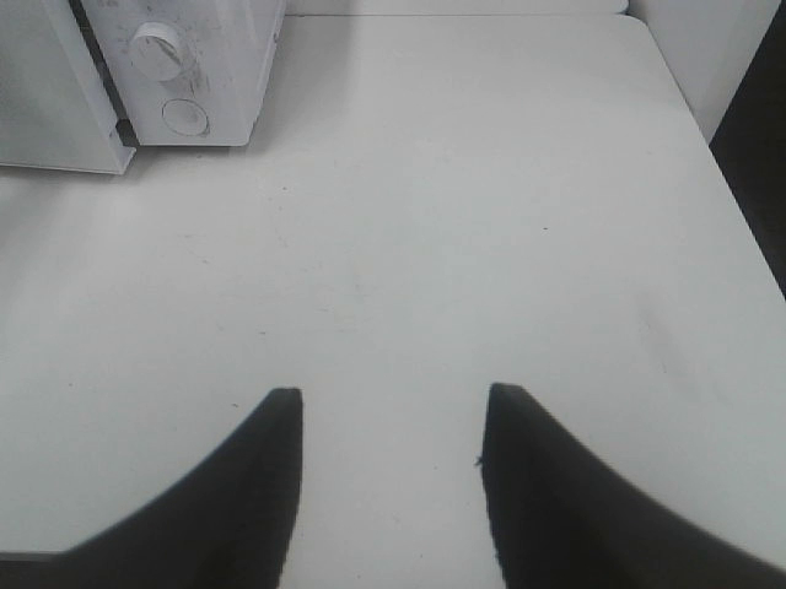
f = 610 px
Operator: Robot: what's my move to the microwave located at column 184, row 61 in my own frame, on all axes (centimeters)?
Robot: 14.3 centimeters to the left, 5.5 centimeters up and 37.7 centimeters forward.
